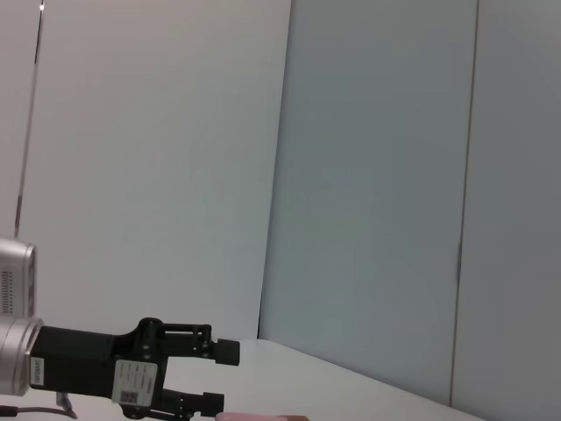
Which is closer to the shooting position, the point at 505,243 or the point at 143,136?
the point at 505,243

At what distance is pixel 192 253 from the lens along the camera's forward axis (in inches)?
34.66

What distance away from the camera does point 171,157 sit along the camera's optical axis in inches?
33.83

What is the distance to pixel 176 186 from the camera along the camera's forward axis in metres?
0.865

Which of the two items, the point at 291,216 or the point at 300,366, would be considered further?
the point at 291,216

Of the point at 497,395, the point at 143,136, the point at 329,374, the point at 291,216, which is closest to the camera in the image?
the point at 497,395

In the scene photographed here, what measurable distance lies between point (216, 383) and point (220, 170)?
39.1 cm

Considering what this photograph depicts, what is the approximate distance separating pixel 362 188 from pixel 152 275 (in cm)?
35.6

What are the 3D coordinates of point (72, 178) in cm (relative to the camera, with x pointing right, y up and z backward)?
(-31.0, 4.8, -77.4)

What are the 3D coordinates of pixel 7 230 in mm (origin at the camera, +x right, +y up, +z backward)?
(-381, -25, -732)

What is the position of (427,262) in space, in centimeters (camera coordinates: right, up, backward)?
(18.6, -6.7, -70.3)

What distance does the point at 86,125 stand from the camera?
0.785 meters

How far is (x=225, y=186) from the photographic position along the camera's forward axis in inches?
36.04

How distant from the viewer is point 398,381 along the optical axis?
71.4 cm

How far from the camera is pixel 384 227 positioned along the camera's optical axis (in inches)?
30.12

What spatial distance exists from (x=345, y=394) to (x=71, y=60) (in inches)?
23.46

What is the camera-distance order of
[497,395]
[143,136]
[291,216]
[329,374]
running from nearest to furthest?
[497,395] → [329,374] → [143,136] → [291,216]

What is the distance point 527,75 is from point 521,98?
0.027 m

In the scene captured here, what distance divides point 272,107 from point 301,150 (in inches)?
4.19

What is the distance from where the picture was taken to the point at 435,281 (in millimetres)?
689

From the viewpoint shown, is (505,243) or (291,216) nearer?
(505,243)

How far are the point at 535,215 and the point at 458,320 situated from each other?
0.157m

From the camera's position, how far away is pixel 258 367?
0.734 metres
